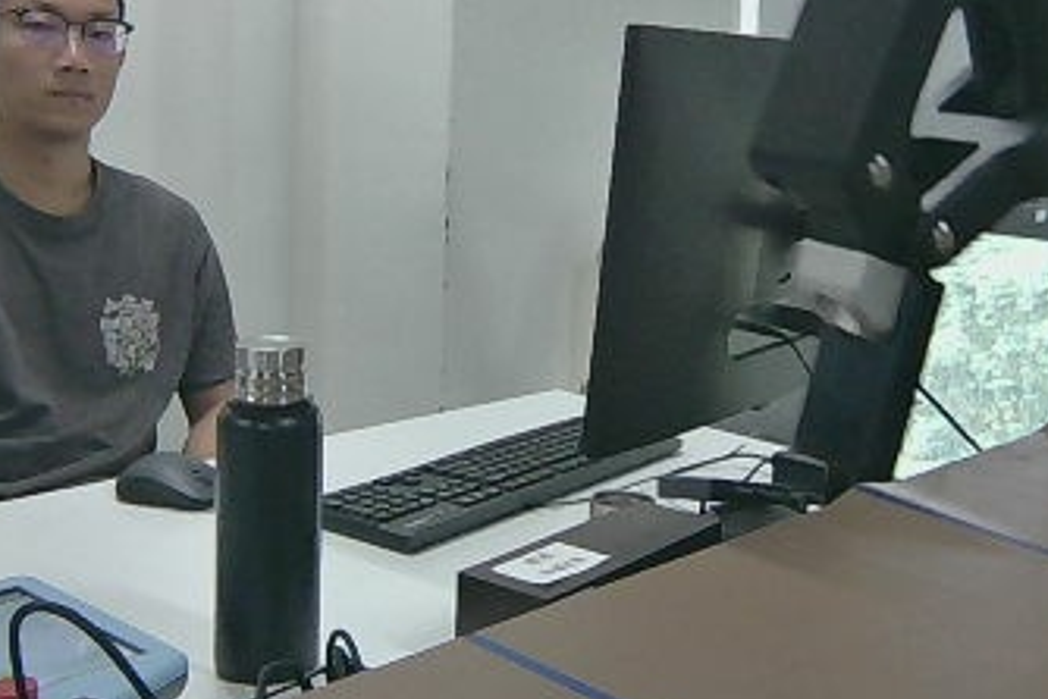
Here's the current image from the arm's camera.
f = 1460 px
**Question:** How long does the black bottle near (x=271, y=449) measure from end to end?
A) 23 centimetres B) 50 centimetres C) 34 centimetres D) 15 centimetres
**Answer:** A)

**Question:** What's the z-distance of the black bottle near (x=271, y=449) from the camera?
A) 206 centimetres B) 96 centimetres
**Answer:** B)

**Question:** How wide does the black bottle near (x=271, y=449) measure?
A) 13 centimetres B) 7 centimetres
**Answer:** B)

